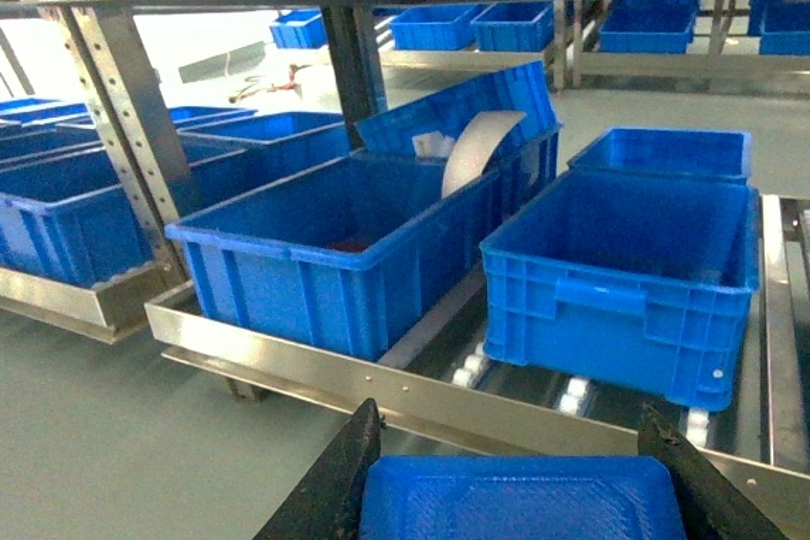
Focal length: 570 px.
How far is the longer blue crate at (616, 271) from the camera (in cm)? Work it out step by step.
Physical size: about 31.6 cm
Edges: (484, 241), (749, 303)
Size in pixels = sqrt((749 - 484)^2 + (303 - 241)^2) = 272 px
Distance from the camera = focal length * physical size / size in pixels = 570 * 31.6 / 272 = 66.2 cm
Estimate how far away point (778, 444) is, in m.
0.599
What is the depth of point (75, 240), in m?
1.012
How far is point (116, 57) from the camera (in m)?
0.845
